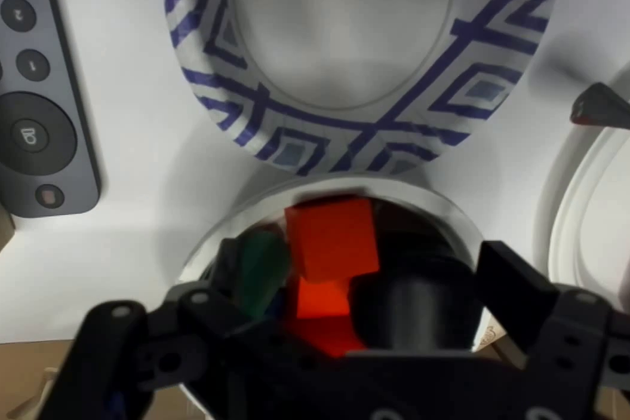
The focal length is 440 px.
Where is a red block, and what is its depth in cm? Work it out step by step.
Position in the image: (329, 224)
Edges: (327, 200), (337, 279)
Apparent span = √((337 - 327)² + (279 - 200)²) = 80 px
Real span ≈ 3.1 cm
Distance from the camera = focal length × real span / apparent span = 440 × 3.1 / 80 = 17.1 cm
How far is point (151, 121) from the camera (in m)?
0.206
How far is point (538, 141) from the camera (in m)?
0.239
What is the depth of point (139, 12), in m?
0.184
